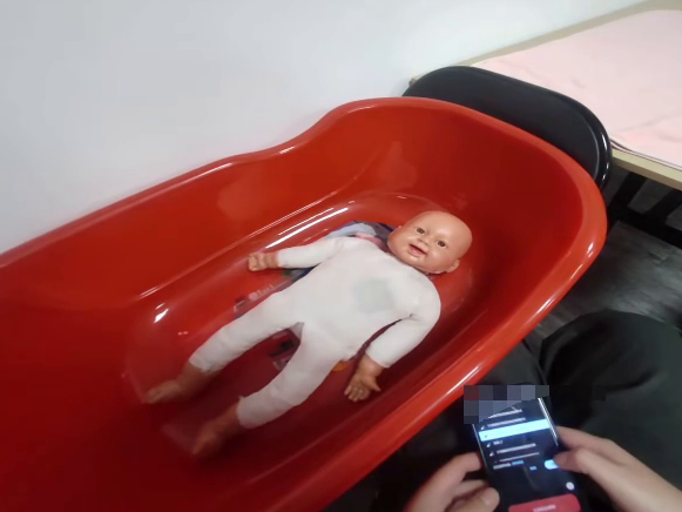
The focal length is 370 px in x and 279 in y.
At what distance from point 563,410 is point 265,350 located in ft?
1.34

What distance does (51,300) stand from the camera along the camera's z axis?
54.6cm

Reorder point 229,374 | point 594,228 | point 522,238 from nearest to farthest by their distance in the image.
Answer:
point 594,228 < point 522,238 < point 229,374

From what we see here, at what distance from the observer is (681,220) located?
3.633 ft

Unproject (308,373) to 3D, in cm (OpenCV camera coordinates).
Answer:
(-3.3, 18.5, 49.8)

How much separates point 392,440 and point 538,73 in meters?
0.69

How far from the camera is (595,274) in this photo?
1010mm

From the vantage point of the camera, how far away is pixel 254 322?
54.8 centimetres

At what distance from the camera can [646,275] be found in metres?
1.01

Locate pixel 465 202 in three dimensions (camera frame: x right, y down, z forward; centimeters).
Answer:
(18.3, -10.2, 51.7)

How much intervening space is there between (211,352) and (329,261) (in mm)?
209

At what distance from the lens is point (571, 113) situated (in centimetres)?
40.0

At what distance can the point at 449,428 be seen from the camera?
1.395ft

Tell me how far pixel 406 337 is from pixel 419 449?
15.2cm

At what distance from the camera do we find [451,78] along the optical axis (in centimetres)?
52.0

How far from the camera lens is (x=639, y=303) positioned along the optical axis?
960 mm

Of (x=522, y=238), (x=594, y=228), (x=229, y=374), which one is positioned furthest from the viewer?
(x=229, y=374)

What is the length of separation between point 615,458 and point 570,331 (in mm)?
272

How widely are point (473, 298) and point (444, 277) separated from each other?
0.211 feet

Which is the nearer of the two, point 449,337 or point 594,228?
point 594,228

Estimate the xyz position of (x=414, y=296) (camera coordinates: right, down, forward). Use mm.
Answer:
(101, 72, 508)

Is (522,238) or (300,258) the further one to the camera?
(300,258)

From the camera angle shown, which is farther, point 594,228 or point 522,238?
point 522,238
